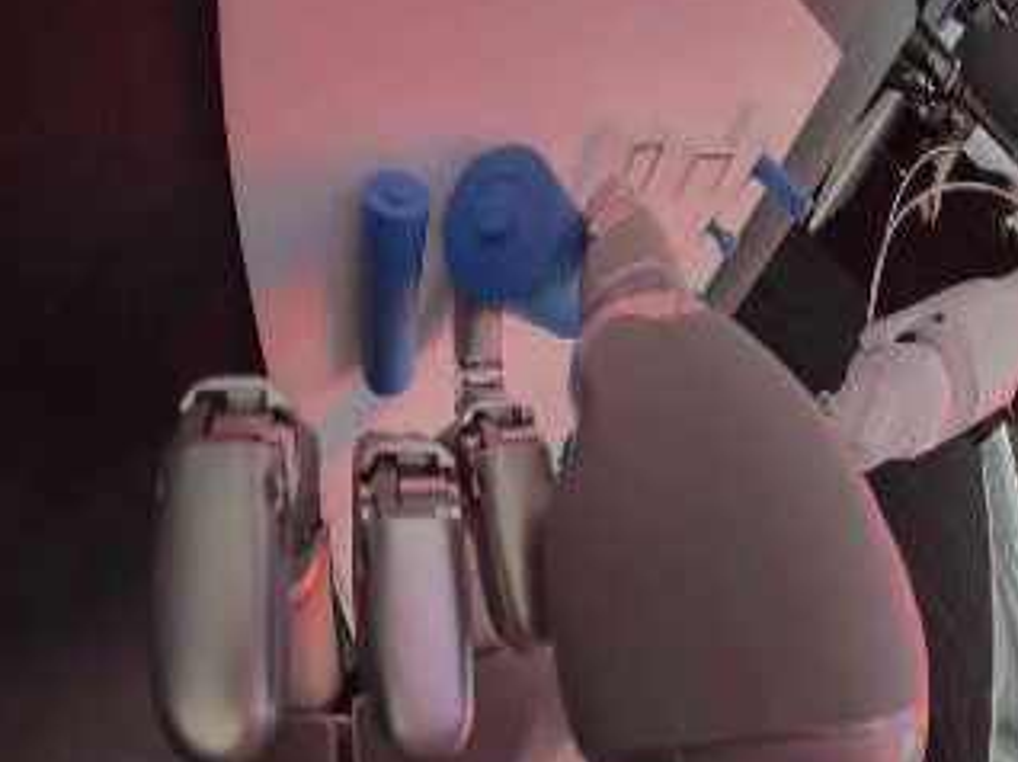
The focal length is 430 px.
approx. length of the blue cylinder at 392,276 ... 4.7cm
